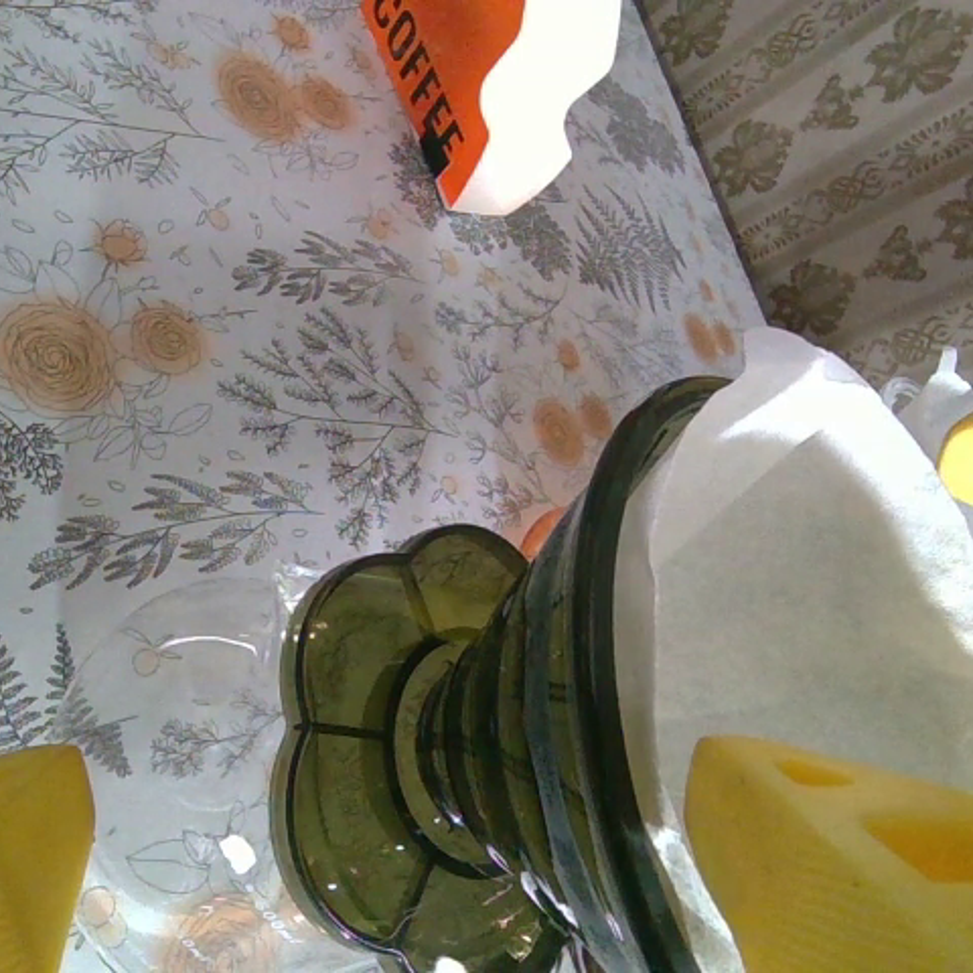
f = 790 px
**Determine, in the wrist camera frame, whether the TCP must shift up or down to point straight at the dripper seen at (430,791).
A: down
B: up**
A

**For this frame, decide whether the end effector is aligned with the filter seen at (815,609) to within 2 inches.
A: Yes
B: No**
B

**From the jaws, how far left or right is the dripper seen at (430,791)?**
0.3 inches to the right

